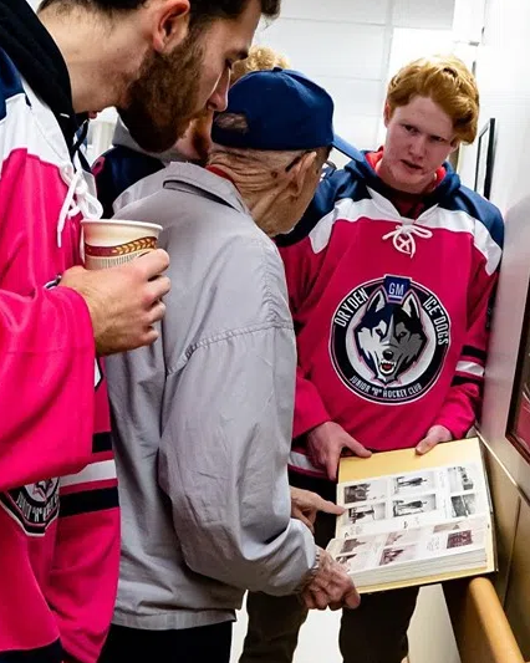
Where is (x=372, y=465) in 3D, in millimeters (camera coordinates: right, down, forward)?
(236, 297, 2012)

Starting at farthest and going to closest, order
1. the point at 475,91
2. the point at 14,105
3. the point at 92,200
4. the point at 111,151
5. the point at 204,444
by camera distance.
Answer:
the point at 475,91 → the point at 111,151 → the point at 204,444 → the point at 92,200 → the point at 14,105

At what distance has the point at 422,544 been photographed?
1.74 m

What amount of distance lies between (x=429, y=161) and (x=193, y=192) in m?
0.86

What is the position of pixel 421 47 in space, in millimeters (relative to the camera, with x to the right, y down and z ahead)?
(819, -1496, 5060)

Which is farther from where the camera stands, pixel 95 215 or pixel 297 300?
pixel 297 300

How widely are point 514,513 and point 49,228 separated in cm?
116

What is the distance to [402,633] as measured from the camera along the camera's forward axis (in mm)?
2085

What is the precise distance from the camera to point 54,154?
89cm

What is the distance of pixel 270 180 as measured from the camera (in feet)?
4.92

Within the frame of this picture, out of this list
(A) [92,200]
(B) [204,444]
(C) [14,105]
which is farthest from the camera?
(B) [204,444]

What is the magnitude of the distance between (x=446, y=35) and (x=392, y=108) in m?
2.83

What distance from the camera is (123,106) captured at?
1.08 metres

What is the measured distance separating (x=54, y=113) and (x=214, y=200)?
464mm

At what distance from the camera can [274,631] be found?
2154 millimetres

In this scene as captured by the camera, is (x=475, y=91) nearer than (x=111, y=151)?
No

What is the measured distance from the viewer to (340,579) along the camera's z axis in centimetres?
160

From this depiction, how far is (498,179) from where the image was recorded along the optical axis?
2.48m

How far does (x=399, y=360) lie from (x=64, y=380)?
1.38 metres

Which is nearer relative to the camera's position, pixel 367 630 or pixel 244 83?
pixel 244 83

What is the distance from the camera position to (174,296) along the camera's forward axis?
51.3 inches

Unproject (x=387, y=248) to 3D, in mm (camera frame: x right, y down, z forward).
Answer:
(269, -182, 2070)

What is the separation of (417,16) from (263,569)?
12.1 feet
